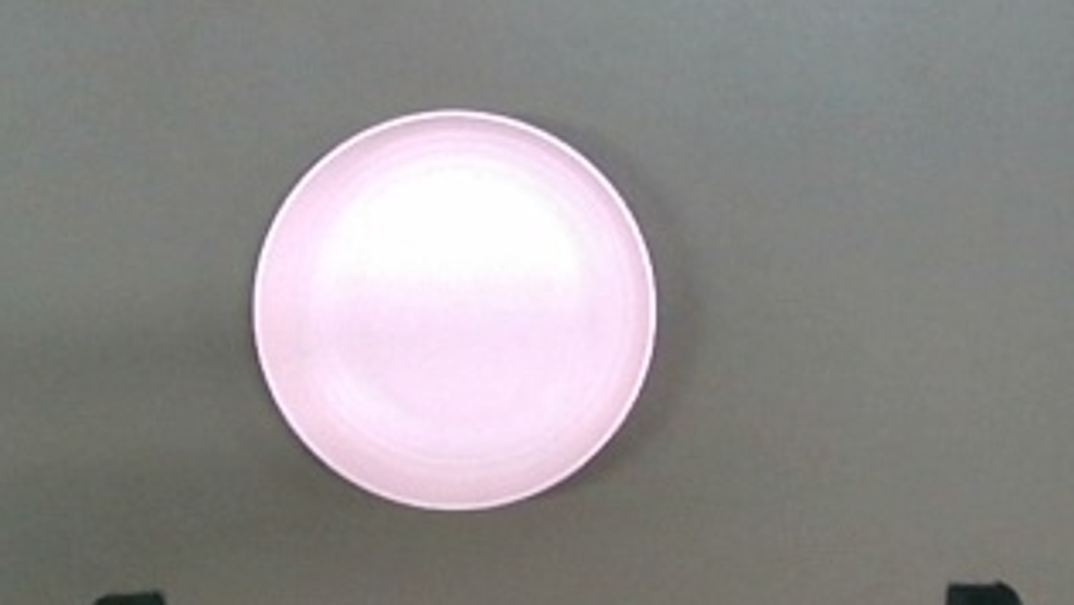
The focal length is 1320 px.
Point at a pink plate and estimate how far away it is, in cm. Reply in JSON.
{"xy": [453, 283], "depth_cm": 66.0}
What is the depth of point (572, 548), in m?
0.673
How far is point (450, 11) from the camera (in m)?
0.664
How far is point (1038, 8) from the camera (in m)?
0.668
